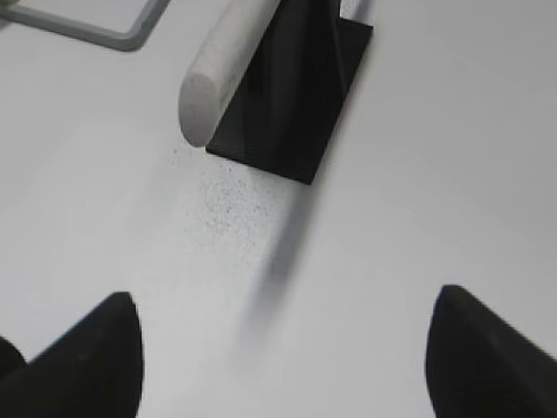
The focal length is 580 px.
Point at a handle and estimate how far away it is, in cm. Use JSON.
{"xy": [213, 79], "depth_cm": 24.1}
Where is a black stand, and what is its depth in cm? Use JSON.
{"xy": [275, 129], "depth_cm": 37.3}
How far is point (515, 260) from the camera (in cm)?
37.1
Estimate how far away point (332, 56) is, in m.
0.394
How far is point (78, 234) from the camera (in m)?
0.372
